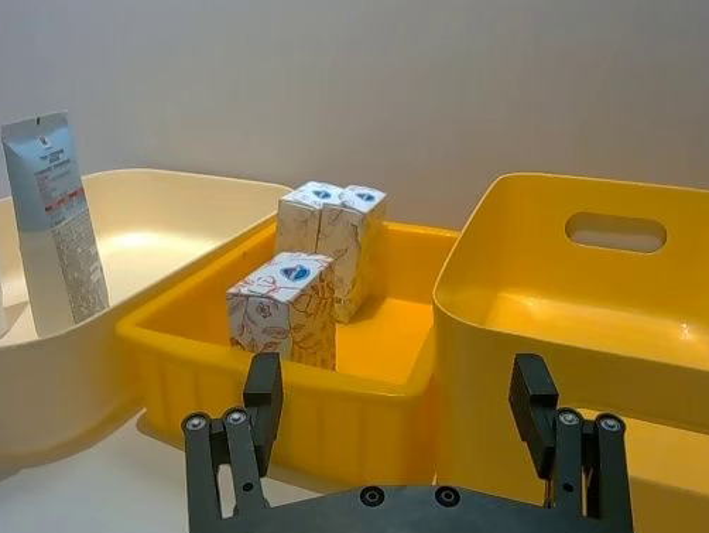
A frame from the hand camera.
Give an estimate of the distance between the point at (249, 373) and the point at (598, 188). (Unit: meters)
0.394 meters

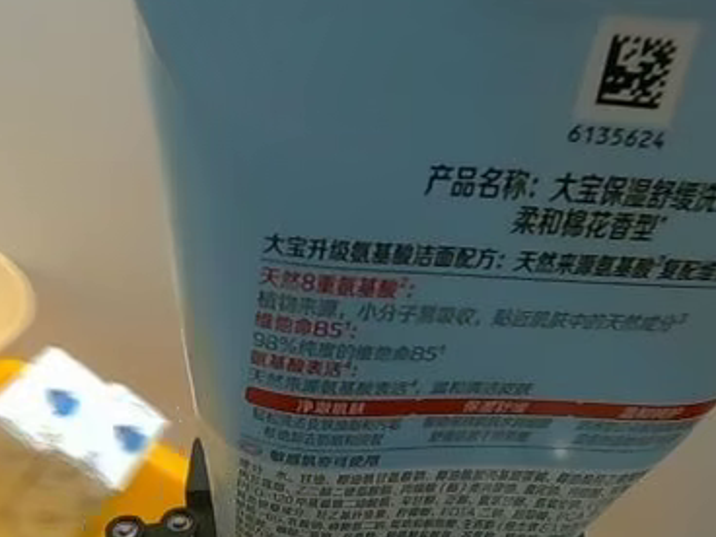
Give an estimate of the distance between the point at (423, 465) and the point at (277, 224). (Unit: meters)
0.038 meters

